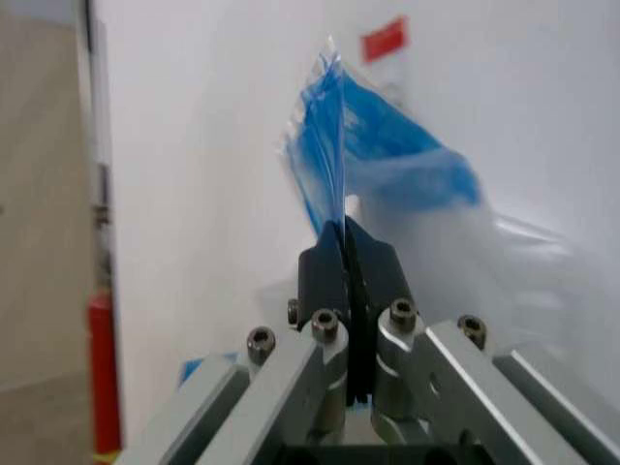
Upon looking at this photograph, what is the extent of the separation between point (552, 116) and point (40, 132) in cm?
214.5

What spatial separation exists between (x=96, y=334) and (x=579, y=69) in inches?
41.41

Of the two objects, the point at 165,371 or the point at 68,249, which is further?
the point at 68,249

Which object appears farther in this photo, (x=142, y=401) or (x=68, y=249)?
(x=68, y=249)

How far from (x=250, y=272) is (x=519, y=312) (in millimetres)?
349

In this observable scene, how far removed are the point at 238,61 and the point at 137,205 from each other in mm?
410

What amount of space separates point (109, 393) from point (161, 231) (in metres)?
0.46

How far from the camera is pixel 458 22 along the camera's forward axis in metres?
0.29

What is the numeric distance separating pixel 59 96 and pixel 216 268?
1.76 meters

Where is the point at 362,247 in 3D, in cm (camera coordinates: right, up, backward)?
(2.1, -0.4, -11.7)

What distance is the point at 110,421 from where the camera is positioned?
34.02 inches

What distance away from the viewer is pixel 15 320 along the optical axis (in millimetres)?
1597

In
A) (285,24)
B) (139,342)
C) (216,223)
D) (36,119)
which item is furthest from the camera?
(36,119)

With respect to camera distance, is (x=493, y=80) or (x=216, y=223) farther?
(x=216, y=223)

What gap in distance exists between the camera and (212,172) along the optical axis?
21.18 inches

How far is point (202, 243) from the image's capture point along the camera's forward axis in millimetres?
565

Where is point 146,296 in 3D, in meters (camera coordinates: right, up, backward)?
(-0.367, -0.107, -0.715)

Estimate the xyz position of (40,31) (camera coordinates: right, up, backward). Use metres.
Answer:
(-1.392, 0.793, -1.624)

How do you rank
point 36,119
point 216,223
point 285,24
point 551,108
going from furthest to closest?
point 36,119 → point 216,223 → point 285,24 → point 551,108

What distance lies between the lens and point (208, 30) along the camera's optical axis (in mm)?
529

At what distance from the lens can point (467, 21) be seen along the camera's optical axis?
28.3cm

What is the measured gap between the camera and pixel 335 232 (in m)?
0.13

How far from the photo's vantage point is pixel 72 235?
1.74 m
